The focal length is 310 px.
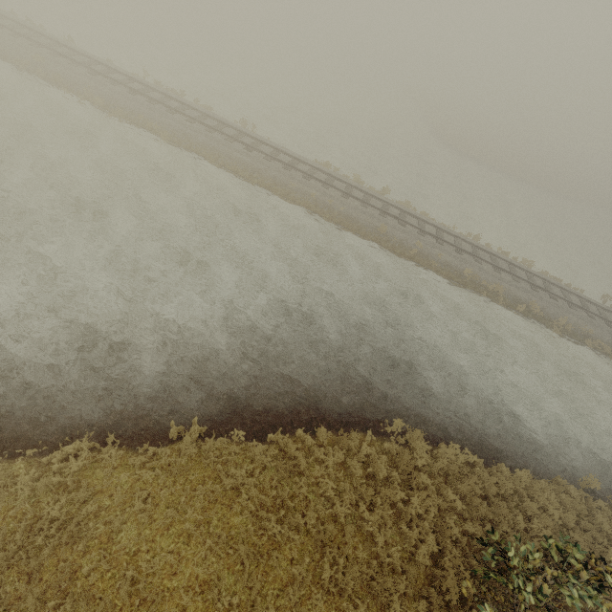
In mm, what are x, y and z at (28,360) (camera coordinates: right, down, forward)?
(-7986, 1553, 8797)

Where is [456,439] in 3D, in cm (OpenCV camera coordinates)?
(572, 506, 1162)

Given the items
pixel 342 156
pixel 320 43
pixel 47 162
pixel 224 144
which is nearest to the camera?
pixel 47 162

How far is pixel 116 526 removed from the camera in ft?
22.6

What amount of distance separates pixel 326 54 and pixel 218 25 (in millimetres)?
27486

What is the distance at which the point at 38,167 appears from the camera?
14.3m

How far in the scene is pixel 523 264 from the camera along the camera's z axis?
23469mm

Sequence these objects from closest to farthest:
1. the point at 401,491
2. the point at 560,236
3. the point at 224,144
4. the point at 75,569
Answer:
the point at 75,569 → the point at 401,491 → the point at 224,144 → the point at 560,236

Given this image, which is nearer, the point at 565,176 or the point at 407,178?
the point at 407,178

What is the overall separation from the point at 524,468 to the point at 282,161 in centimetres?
2061

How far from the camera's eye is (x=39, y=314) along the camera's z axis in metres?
9.80

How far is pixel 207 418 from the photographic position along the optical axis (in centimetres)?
923

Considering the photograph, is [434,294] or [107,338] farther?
[434,294]

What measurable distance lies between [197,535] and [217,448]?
202 cm

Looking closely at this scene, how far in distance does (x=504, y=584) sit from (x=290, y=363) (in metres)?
7.91

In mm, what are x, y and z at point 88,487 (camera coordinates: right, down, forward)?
(-5193, 4326, 7305)

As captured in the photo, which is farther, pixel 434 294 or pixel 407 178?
pixel 407 178

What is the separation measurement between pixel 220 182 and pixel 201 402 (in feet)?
45.5

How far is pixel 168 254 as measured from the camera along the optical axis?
43.5ft

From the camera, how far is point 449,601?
8016mm

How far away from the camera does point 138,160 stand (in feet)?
56.5

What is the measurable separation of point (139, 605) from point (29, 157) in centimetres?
1837
